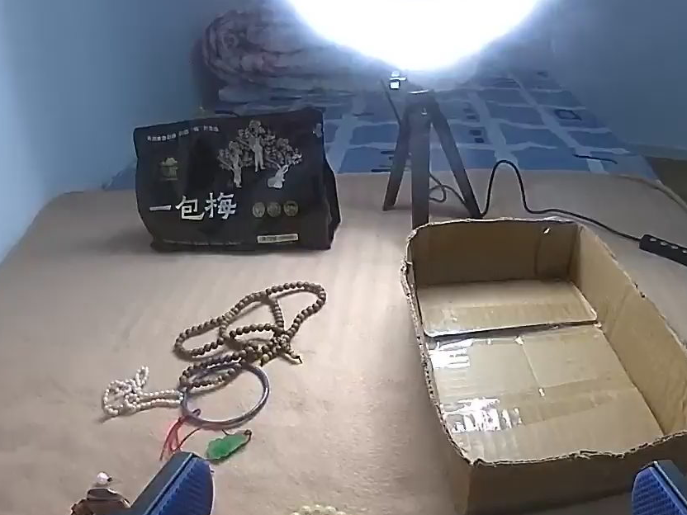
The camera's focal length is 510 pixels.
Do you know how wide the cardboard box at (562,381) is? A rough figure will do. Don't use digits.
Nineteen centimetres
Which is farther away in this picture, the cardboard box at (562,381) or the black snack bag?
The black snack bag
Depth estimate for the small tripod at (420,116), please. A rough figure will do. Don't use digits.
Fifty-one centimetres
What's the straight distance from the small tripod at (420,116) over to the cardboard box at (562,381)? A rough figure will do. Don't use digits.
Thirty-one centimetres
